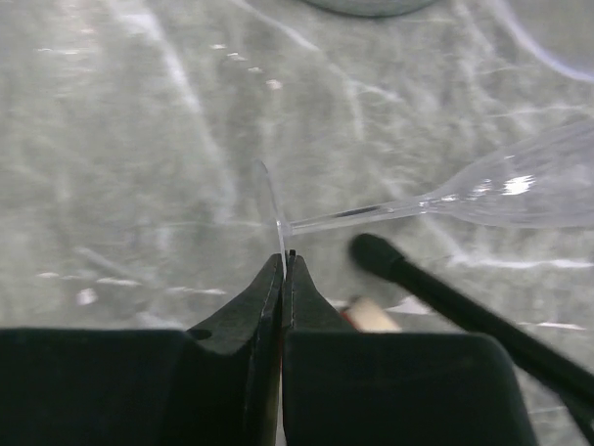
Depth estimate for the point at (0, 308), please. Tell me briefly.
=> Along the camera's viewing axis, the point at (0, 308) is 0.166 m out.
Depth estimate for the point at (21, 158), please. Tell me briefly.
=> Along the camera's viewing axis, the point at (21, 158) is 0.157 m out.
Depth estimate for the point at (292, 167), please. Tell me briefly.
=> Along the camera's viewing axis, the point at (292, 167) is 0.183 m out.
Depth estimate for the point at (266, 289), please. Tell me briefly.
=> Along the camera's viewing axis, the point at (266, 289) is 0.106 m out.
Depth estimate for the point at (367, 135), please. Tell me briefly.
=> Along the camera's viewing axis, the point at (367, 135) is 0.188 m out.
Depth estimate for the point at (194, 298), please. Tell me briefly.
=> Along the camera's viewing axis, the point at (194, 298) is 0.184 m out.
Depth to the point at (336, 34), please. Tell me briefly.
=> Measured from the camera, the point at (336, 34) is 0.176 m away.
